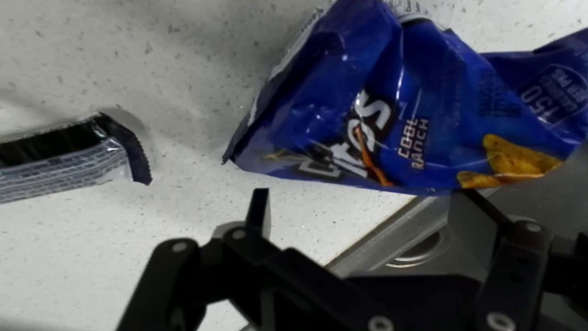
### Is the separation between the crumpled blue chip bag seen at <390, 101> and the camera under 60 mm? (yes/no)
No.

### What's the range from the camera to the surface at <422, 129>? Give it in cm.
Depth: 13.4 cm.

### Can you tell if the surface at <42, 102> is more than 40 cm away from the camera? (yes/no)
No.

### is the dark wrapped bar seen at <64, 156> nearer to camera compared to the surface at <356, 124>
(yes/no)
No.

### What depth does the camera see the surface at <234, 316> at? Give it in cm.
Its depth is about 34.6 cm.

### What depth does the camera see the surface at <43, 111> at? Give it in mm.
Its depth is about 176 mm.

